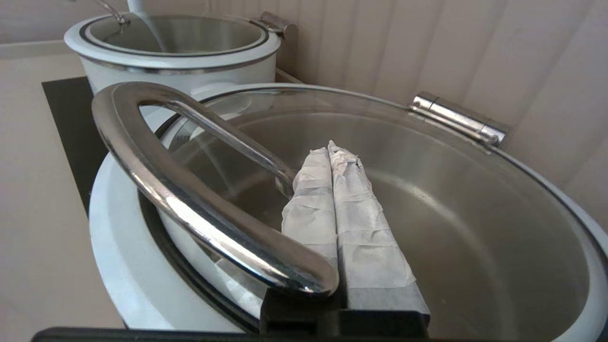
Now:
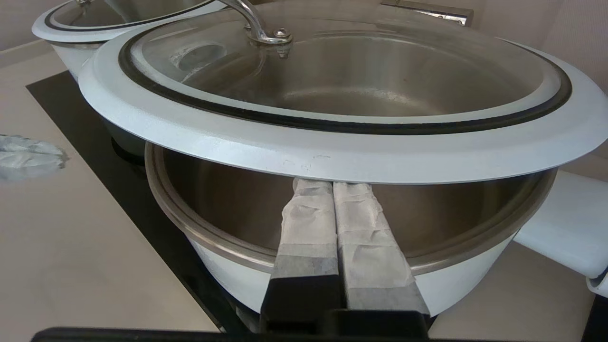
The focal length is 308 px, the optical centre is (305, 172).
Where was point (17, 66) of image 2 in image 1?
[40, 60]
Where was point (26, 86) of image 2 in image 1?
[42, 83]
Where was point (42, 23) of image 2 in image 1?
[76, 34]
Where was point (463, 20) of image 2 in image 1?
[502, 134]
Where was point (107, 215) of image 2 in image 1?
[80, 254]
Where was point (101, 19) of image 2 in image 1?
[137, 40]
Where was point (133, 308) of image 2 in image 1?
out of view
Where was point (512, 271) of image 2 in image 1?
out of view
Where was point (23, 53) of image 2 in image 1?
[51, 49]
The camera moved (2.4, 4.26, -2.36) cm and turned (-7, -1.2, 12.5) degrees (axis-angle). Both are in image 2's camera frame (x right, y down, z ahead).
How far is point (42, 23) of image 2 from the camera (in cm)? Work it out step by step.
Same point in image 1: (76, 34)
Lens distortion: small
Without the rotation = (76, 34) rotated by (7, 1.2, -12.5) degrees = (45, 45)
Parallax in y = 45 − 23 = 22 px
Pixels from centre = 45 − 172 = -127 px
Depth = (focal length × move down − pixels from centre × move ahead) ÷ parallax = (308 × 4.26 − (-127) × (-2.36)) ÷ 22 = (1312.08 − 299.72) ÷ 22 = 1012.36 ÷ 22 = 46.0 cm
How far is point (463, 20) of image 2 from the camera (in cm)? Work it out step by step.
Same point in image 1: (502, 134)
Lens distortion: small
Without the rotation = (502, 134) rotated by (7, 1.2, -12.5) degrees = (500, 50)
Parallax in x = 500 − 463 = 37 px
Pixels from centre = 500 − 305 = 195 px
Depth = (focal length × move right − pixels from centre × move ahead) ÷ parallax = (308 × 2.4 − 195 × (-2.36)) ÷ 37 = (739.2 − (-460.2)) ÷ 37 = 1199.4 ÷ 37 = 32.4 cm
